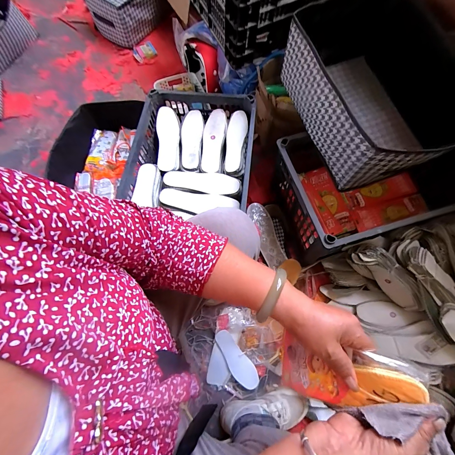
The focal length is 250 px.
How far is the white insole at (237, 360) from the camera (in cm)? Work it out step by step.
Edge pixels: (216, 333), (255, 388)
Actual size ≈ 19.9 cm
Size in the image = √((255 - 216)² + (388 - 333)²) = 67 px
Distance = focal length · actual size / size in the image = 250 · 19.9 / 67 = 74.3 cm
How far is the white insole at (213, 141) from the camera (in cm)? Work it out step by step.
Edge pixels: (217, 109), (209, 172)
Actual size ≈ 20.4 cm
Size in the image = √((217 - 209)² + (172 - 109)²) = 64 px
Distance = focal length · actual size / size in the image = 250 · 20.4 / 64 = 79.7 cm
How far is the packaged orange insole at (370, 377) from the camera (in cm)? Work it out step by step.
Edge pixels: (281, 362), (429, 397)
Actual size ≈ 17.9 cm
Size in the image = √((429 - 281)² + (397 - 362)²) = 152 px
Distance = focal length · actual size / size in the image = 250 · 17.9 / 152 = 29.4 cm
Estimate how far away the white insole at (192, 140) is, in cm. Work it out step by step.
Edge pixels: (194, 110), (187, 170)
Actual size ≈ 19.4 cm
Size in the image = √((194 - 187)² + (170 - 110)²) = 60 px
Distance = focal length · actual size / size in the image = 250 · 19.4 / 60 = 80.8 cm
